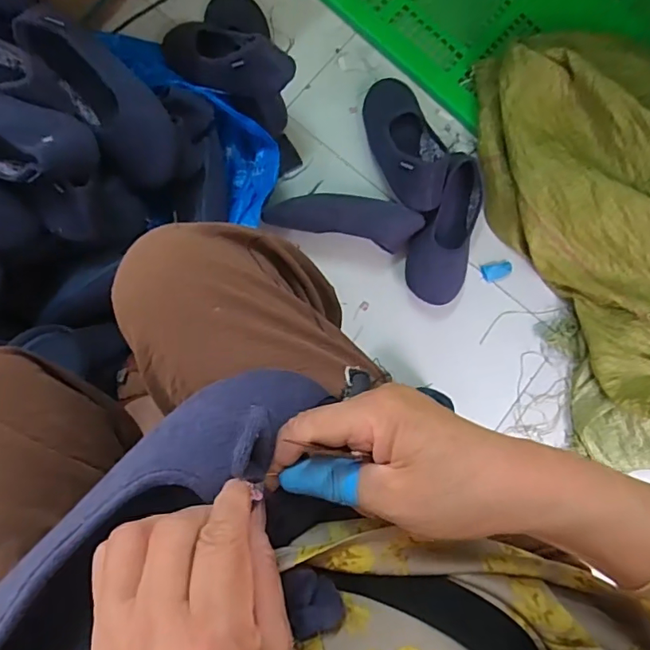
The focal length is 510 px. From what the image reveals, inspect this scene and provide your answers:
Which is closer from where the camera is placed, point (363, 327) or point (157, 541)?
point (157, 541)

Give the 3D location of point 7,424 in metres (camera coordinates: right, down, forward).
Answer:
(-0.195, 0.061, 0.310)

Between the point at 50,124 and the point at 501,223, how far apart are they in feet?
2.19

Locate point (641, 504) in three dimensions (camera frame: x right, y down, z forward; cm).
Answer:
(14.6, 8.3, 23.3)

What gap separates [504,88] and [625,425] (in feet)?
1.88

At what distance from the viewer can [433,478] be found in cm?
22.7

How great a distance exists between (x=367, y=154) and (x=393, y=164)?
0.06 m

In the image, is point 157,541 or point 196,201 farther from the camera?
point 196,201

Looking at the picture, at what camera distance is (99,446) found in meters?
0.36

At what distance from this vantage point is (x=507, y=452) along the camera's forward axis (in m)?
0.23

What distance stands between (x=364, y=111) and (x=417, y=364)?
43.7 cm

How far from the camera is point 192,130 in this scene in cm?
72.2

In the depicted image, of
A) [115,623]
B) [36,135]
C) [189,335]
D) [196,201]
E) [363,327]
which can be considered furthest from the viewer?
[363,327]

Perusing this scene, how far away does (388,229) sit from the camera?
778 millimetres

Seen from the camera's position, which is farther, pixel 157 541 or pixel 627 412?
pixel 627 412

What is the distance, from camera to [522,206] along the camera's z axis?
807 millimetres

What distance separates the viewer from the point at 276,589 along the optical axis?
8.96 inches

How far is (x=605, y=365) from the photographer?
80.8 cm

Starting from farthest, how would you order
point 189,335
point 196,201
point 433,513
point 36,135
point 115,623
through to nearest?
1. point 196,201
2. point 36,135
3. point 189,335
4. point 433,513
5. point 115,623

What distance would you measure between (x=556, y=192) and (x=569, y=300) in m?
0.18

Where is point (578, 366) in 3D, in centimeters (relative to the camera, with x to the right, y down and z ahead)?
(42.0, 6.8, 83.7)

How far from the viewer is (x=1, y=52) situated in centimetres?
60.7

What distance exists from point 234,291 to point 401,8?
2.648 feet
